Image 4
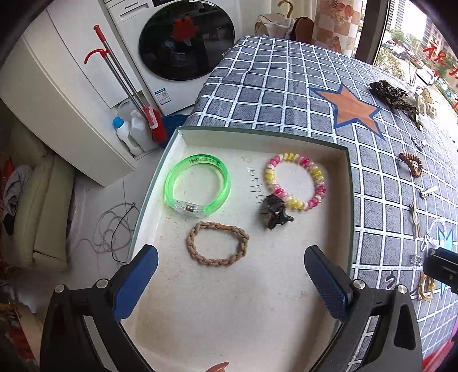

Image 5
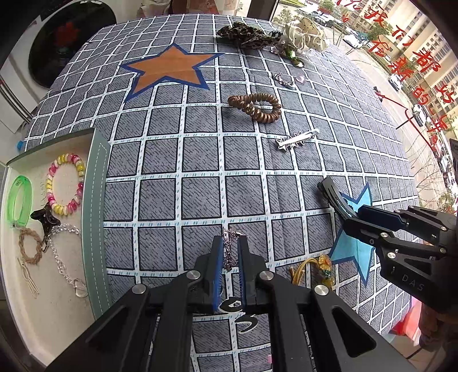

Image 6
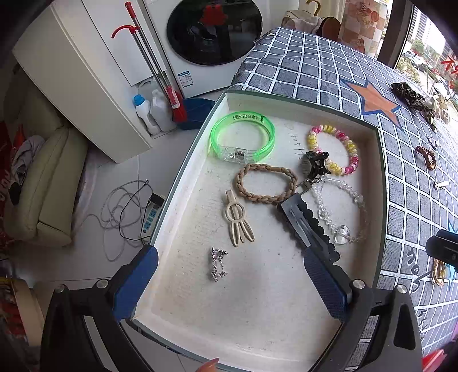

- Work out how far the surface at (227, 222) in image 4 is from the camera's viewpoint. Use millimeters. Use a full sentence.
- The camera is 184 millimetres from the surface at (227, 222) in image 4.
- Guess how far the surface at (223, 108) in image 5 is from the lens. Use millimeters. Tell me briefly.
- Maybe 183 millimetres.
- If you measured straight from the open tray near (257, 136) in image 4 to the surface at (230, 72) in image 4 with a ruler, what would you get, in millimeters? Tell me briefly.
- My estimate is 220 millimetres.
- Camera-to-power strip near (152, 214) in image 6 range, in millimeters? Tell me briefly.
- 782 millimetres.
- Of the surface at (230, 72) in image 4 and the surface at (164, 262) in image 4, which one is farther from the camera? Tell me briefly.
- The surface at (230, 72) in image 4.
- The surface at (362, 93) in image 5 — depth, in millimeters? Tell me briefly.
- Maybe 271 millimetres.
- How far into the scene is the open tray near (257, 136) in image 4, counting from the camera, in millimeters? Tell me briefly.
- It's 192 millimetres away.
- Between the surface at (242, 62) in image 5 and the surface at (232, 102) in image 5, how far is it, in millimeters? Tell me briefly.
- Roughly 118 millimetres.
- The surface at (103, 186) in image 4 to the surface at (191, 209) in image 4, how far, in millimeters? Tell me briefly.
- Around 1066 millimetres, point to point.
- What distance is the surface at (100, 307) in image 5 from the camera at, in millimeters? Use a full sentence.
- The camera is 91 millimetres from the surface at (100, 307) in image 5.
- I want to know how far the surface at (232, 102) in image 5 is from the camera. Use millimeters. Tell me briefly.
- It's roughly 167 millimetres from the lens.
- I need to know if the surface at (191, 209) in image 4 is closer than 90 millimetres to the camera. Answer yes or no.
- no
